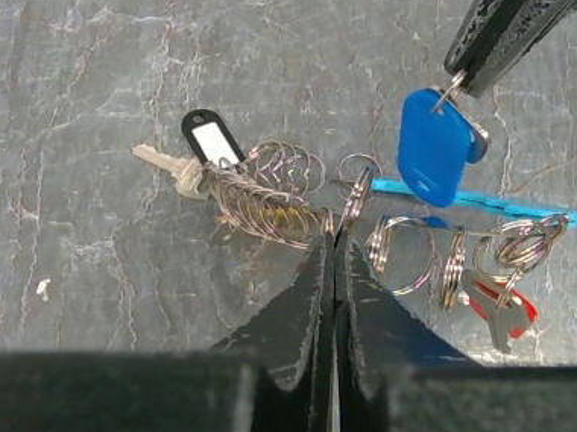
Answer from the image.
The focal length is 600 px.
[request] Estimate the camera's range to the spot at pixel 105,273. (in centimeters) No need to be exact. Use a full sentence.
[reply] From where the picture was taken, the spot at pixel 105,273 is about 30 cm away.
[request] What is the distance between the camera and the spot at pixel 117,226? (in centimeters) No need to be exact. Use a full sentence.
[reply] Measured from the camera, the spot at pixel 117,226 is 31 cm away.
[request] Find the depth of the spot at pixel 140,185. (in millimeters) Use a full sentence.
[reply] Seen from the camera, the spot at pixel 140,185 lies at a depth of 319 mm.
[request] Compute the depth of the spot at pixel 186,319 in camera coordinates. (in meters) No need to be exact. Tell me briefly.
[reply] The spot at pixel 186,319 sits 0.29 m from the camera.
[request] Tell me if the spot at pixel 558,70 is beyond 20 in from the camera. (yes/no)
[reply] No.
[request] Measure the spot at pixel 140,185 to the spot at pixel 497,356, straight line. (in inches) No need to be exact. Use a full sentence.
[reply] In the real scene, the spot at pixel 140,185 and the spot at pixel 497,356 are separated by 8 in, point to point.
